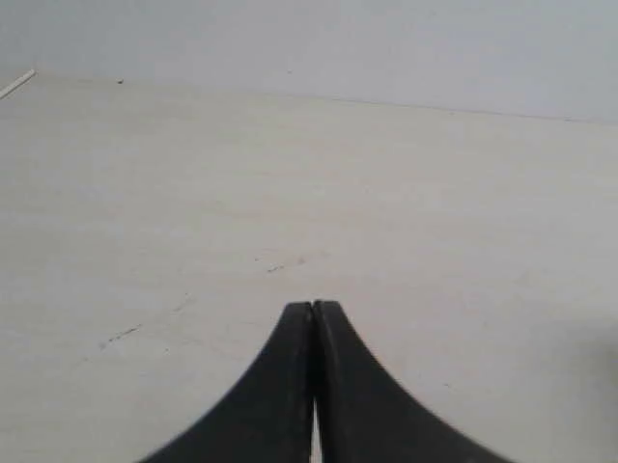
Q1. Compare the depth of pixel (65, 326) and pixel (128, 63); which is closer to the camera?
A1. Pixel (65, 326).

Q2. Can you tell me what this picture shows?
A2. A dark gripper points out over a mostly bare, pale surface with a few dark scuffs, with a plain light grey background behind it.

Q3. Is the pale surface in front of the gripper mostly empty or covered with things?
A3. It is mostly empty, with just a few dark marks on it.

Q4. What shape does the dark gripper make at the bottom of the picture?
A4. It tapers upward to a narrow point, like a triangle.

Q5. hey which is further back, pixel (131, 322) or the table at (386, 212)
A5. The table at (386, 212).

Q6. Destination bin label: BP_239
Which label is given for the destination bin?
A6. BP_239

